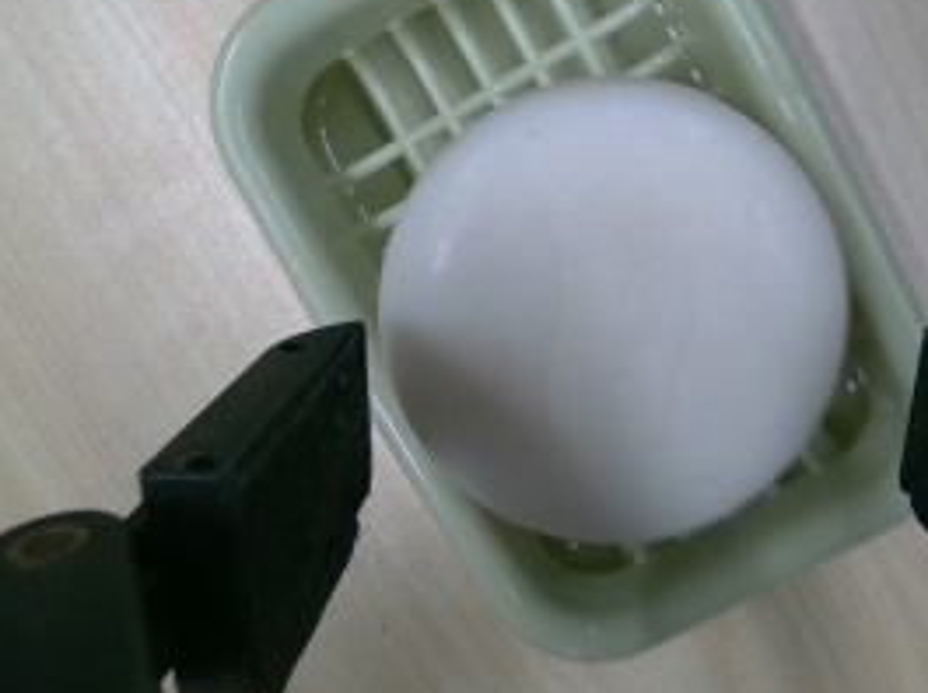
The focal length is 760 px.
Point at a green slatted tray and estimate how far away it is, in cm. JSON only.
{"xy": [281, 64], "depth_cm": 11.6}
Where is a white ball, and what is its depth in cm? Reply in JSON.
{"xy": [614, 309], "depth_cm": 10.0}
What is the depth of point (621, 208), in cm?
9.9
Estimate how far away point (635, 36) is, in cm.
12.9
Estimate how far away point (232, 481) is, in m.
0.06
